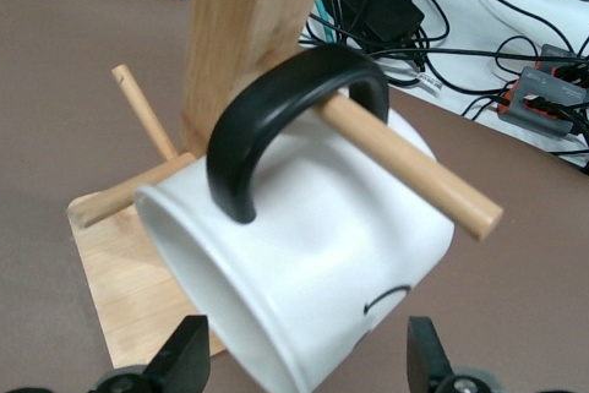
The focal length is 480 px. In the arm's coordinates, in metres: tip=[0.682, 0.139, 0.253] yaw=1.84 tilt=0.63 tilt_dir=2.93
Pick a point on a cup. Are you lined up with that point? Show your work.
Cup: pixel (290, 284)
Where the gripper would land if lowered straight down: (307, 352)
Error right in the image ≈ -0.014 m
Error up in the image ≈ 0.014 m
Image right, in the arm's axes = (cos(yaw), sin(yaw)) = (cos(1.84), sin(1.84)) = (-0.266, 0.964)
Image up, in the arm's axes = (-sin(yaw), cos(yaw)) = (-0.964, -0.266)
Move = error right * image right + error up * image up = -0.014 * (-0.266, 0.964) + 0.014 * (-0.964, -0.266) = (-0.010, -0.017) m
Target = tip + move = (0.682, 0.139) + (-0.010, -0.017) = (0.672, 0.122) m
Distance to move = sqrt((-0.010)^2 + (-0.017)^2) = 0.01972 m
Lined up (within 0.02 m)? 0.01972 < 0.02, so yes
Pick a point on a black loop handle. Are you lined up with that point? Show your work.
Black loop handle: pixel (301, 81)
Where the gripper would land if lowered straight down: (307, 352)
Error right in the image ≈ -0.020 m
Error up in the image ≈ 0.058 m
Image right, in the arm's axes = (cos(yaw), sin(yaw)) = (cos(1.84), sin(1.84)) = (-0.266, 0.964)
Image up, in the arm's axes = (-sin(yaw), cos(yaw)) = (-0.964, -0.266)
Move = error right * image right + error up * image up = -0.020 * (-0.266, 0.964) + 0.058 * (-0.964, -0.266) = (-0.051, -0.035) m
Target = tip + move = (0.682, 0.139) + (-0.051, -0.035) = (0.631, 0.104) m
Distance to move = sqrt((-0.051)^2 + (-0.035)^2) = 0.062 m
Lined up (within 0.02 m)? 0.062 >= 0.02, so no
